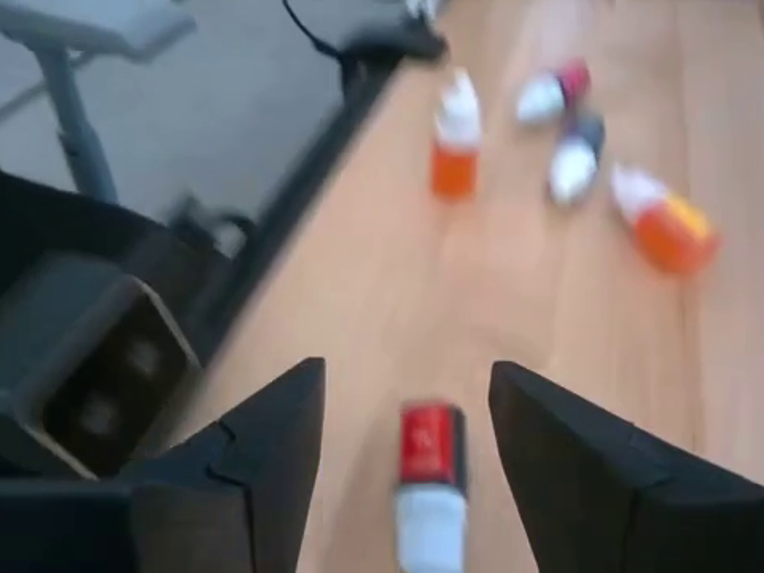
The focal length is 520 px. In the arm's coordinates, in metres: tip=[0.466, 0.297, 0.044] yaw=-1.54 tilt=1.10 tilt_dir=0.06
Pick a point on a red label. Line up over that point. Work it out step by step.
Red label: at (425, 463)
Going straight down, the gripper lands at: (418, 445)
Offset right in the picture ≈ 0.002 m
Offset up in the picture ≈ -0.005 m
Picture right, in the arm's axes = (cos(yaw), sin(yaw)) = (cos(-1.54), sin(-1.54)) = (0.031, -1.000)
Picture up, in the arm's axes = (-sin(yaw), cos(yaw)) = (1.000, 0.031)
Move = offset right * picture right + offset up * picture up = 0.002 * (0.031, -1.000) + (-0.005) * (1.000, 0.031) = (-0.005, -0.002) m
New position = tip + move = (0.466, 0.297) + (-0.005, -0.002) = (0.461, 0.295) m
Length of the move = sqrt((-0.005)^2 + (-0.002)^2) = 0.005 m
Lined up already (within 0.02 m)? 0.005 < 0.02, so yes
